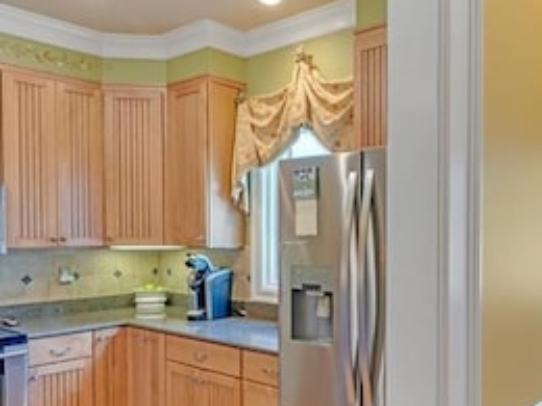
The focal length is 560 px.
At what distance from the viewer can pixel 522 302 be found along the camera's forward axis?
130cm

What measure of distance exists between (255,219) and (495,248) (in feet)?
8.58

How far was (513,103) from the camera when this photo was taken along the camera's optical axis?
4.20 feet

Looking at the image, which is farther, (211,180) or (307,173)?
(211,180)

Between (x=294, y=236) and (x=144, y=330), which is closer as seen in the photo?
(x=294, y=236)

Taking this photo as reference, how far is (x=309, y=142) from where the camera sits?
11.3 ft

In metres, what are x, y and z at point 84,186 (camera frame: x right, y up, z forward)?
(-1.13, 0.09, 3.85)

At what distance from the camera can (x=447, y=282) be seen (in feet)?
3.46

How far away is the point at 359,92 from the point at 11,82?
2110 mm

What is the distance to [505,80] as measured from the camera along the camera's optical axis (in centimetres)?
125

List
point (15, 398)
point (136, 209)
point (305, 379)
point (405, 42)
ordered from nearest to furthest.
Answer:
point (405, 42) < point (305, 379) < point (15, 398) < point (136, 209)

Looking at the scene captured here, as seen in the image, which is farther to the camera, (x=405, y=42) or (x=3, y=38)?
(x=3, y=38)

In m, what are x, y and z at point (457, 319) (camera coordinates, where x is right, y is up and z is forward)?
(0.38, -0.23, 1.07)

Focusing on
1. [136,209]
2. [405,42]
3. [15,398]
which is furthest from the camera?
[136,209]

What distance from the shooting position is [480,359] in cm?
112

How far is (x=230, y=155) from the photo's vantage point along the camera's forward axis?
147 inches

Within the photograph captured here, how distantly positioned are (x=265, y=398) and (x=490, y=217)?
187 cm

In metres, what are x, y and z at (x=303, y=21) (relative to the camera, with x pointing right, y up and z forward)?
(0.22, 1.05, 3.38)

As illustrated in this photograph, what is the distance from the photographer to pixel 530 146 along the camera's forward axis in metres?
1.35

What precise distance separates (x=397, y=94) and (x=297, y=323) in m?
1.45

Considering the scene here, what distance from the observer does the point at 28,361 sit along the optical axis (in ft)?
10.7

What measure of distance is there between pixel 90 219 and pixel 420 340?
10.2ft

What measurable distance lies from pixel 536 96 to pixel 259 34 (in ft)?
8.23
